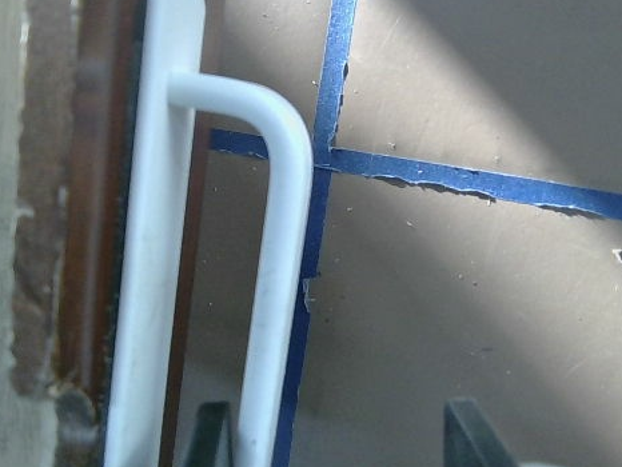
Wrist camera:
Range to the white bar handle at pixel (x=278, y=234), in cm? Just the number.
12
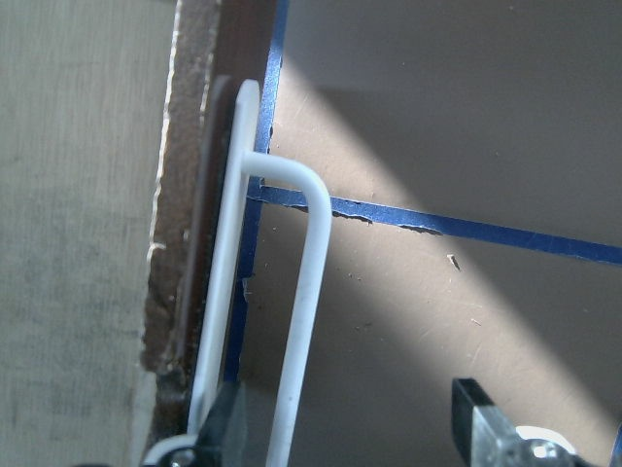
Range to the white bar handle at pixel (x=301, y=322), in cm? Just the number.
14
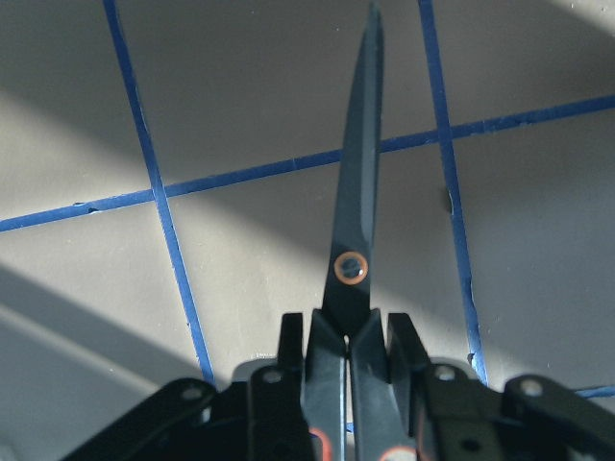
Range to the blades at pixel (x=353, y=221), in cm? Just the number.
14
